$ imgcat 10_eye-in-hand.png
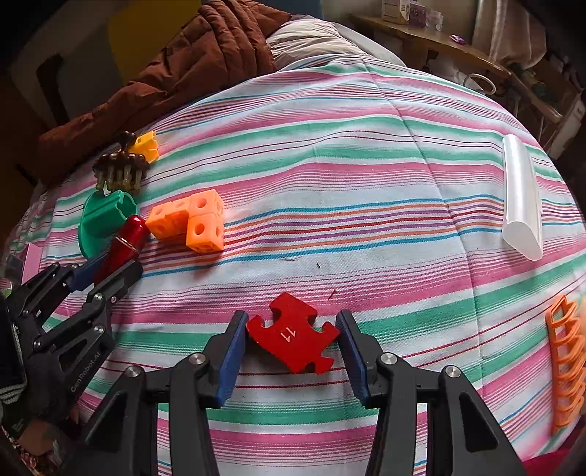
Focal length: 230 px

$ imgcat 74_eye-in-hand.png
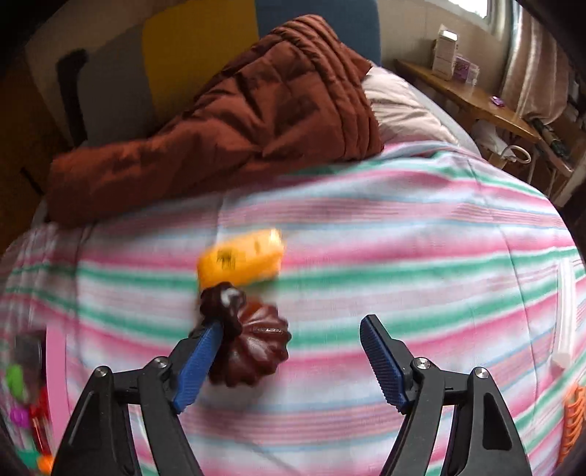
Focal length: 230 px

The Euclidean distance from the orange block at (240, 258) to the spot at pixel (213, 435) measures 5.4 inches.
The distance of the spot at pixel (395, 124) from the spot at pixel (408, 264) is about 9.3 inches.
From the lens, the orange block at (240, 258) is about 6.2 inches away.
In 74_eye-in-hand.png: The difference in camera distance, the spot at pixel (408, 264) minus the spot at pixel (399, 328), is 1.0 inches.
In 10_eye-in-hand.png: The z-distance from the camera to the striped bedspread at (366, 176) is 6.2 inches.
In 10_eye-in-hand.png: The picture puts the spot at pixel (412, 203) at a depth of 5.7 inches.
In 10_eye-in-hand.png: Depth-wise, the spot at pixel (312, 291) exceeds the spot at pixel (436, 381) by 2.6 inches.
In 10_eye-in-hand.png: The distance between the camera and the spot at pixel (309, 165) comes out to 6.5 inches.
